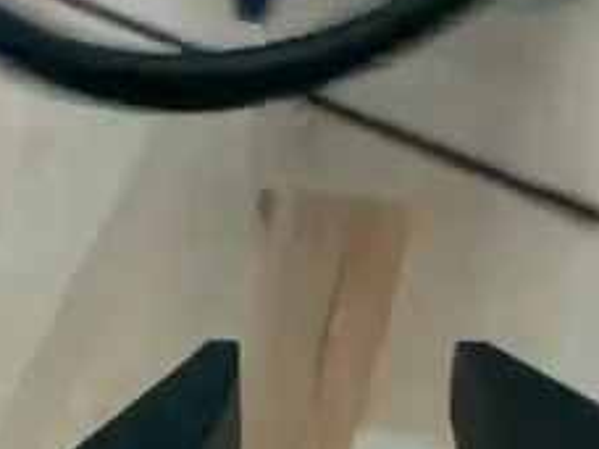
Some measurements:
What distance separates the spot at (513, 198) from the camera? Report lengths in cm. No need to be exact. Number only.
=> 27
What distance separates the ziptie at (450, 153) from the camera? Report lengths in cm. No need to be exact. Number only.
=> 28
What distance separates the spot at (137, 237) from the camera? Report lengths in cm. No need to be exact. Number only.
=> 28
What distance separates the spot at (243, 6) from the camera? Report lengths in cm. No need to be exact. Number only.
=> 28
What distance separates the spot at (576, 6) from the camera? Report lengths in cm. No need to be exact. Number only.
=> 32
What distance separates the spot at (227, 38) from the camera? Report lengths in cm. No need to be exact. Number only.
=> 32
